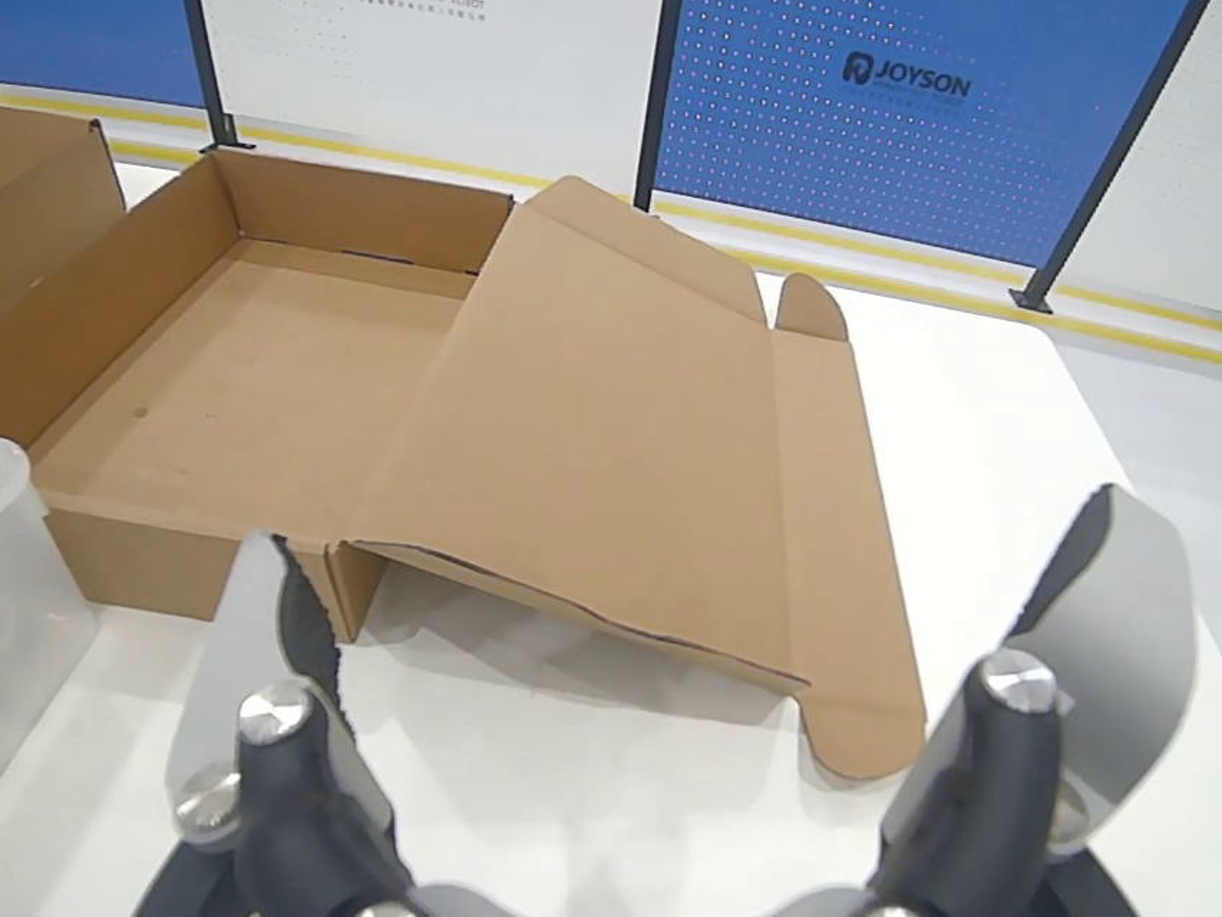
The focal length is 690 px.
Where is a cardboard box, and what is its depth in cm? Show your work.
Position in the image: (594, 434)
Endpoints: (6, 311), (883, 518)
Size in pixels = √((883 − 6)² + (518 − 311)²) = 901 px
Physical size ≈ 48.0 cm
Distance from the camera = focal length × physical size / size in pixels = 690 × 48.0 / 901 = 36.8 cm
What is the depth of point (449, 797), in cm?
26.4
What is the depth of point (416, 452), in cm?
29.3
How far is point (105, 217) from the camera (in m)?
0.484
